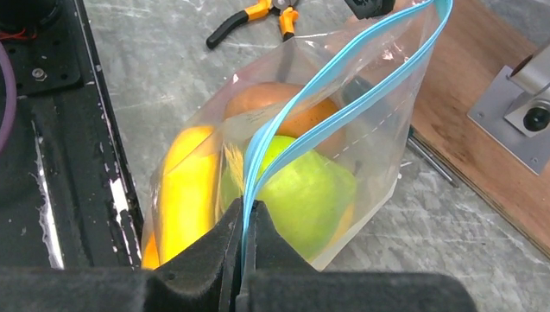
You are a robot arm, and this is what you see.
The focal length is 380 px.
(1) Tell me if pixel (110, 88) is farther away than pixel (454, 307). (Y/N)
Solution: Y
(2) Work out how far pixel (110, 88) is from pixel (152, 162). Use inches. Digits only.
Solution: 3.5
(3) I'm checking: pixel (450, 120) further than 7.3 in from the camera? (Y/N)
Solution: Y
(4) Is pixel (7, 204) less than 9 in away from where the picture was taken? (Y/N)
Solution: N
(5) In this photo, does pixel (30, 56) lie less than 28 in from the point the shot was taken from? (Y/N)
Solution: Y
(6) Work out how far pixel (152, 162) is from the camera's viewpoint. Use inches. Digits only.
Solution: 13.7
